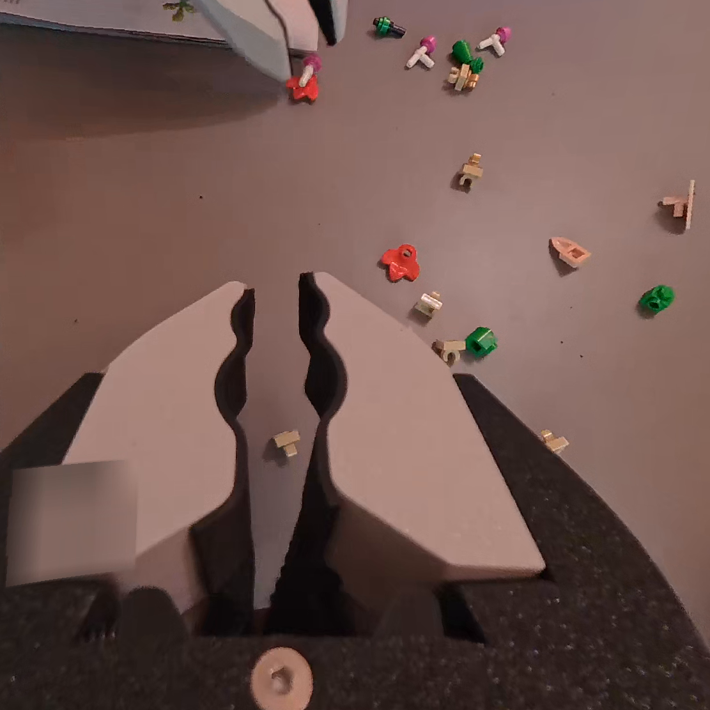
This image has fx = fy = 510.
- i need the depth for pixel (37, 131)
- 193mm.
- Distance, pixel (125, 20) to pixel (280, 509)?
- 225mm.
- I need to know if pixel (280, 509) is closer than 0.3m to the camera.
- Yes.
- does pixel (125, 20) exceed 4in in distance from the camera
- Yes.
